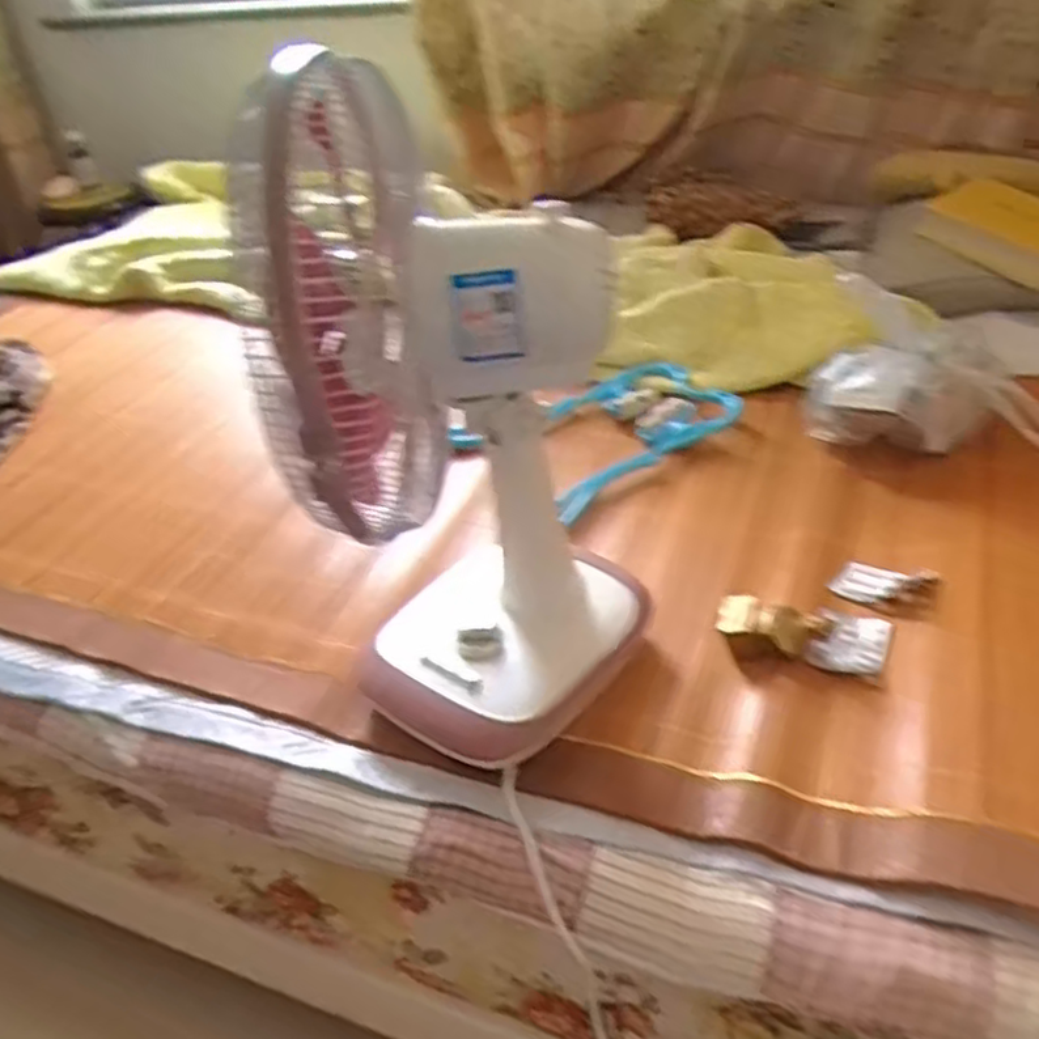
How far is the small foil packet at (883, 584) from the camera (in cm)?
88.1
